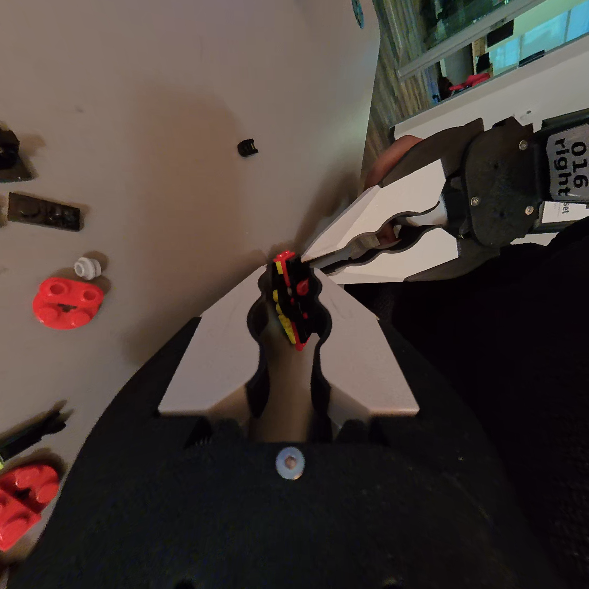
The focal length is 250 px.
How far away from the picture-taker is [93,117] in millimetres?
92

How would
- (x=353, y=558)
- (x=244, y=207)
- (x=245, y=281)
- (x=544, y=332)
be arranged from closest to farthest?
(x=353, y=558) < (x=245, y=281) < (x=244, y=207) < (x=544, y=332)

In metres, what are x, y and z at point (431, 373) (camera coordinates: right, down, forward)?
(0.041, 0.024, 0.074)

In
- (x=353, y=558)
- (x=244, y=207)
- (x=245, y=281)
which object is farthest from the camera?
(x=244, y=207)

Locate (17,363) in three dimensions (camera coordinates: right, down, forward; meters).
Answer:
(-0.084, 0.021, 0.075)

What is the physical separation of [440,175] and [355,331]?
125mm

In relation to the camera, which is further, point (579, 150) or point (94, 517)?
point (579, 150)

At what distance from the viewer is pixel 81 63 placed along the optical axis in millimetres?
90

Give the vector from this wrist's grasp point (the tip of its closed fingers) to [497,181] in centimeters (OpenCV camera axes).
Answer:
(12.6, -5.6, 0.1)

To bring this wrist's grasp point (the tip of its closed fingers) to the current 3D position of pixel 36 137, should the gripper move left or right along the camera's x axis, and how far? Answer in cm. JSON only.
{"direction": "left", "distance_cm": 8.4}

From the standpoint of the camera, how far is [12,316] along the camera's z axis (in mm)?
74

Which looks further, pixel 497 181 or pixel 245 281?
pixel 497 181

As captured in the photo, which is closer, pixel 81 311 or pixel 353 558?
pixel 353 558

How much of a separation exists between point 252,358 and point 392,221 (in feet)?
0.592

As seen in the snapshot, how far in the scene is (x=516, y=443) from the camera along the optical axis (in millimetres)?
158

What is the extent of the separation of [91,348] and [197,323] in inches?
1.47

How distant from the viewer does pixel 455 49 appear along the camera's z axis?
278.0 cm

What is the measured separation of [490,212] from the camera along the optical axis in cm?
15.9

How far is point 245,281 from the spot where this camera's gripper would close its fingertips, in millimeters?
43

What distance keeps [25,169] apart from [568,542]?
0.932 feet

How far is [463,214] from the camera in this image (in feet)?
0.531

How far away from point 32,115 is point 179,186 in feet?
0.158

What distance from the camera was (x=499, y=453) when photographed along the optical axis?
16.0 centimetres

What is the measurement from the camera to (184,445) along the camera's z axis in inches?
2.21

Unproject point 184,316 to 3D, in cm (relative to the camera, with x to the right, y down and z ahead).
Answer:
(-5.1, 1.0, 11.5)

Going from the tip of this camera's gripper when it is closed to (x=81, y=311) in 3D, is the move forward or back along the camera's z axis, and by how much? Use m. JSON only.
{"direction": "back", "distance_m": 0.069}

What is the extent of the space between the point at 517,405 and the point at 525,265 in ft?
0.464
